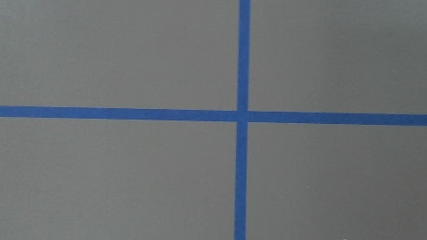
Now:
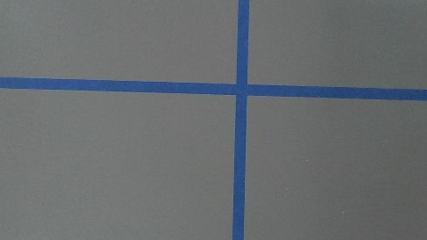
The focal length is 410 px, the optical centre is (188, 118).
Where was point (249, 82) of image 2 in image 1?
[249, 108]
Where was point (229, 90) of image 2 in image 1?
[230, 117]
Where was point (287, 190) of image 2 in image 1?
[288, 216]
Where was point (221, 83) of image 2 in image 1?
[222, 110]
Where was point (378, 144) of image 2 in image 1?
[378, 170]
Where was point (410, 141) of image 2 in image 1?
[411, 166]
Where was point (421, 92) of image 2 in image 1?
[421, 118]
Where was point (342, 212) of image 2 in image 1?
[344, 238]
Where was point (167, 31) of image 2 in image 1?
[168, 58]
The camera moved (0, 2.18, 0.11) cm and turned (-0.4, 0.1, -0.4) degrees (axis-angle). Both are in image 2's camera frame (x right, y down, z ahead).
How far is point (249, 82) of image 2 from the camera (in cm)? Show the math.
Same point in image 1: (249, 108)
Lens distortion: small
Without the rotation = (249, 108) rotated by (0.4, -0.1, 0.4) degrees = (248, 106)
Parallax in y = 106 - 82 = 24 px
Pixels from centre = 106 - 118 = -12 px
Depth = (focal length · move down - pixels from centre · move ahead) / parallax = (410 · 2.18 - (-12) · 0.11) / 24 = (893.8 - (-1.32)) / 24 = 895.12 / 24 = 37.3 cm
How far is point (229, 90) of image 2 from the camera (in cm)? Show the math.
Same point in image 1: (230, 117)
Lens distortion: small
Without the rotation = (230, 117) rotated by (0.4, -0.1, 0.4) degrees = (229, 114)
Parallax in y = 114 - 90 = 24 px
Pixels from centre = 114 - 118 = -4 px
Depth = (focal length · move down - pixels from centre · move ahead) / parallax = (410 · 2.18 - (-4) · 0.11) / 24 = (893.8 - (-0.44)) / 24 = 894.24 / 24 = 37.3 cm
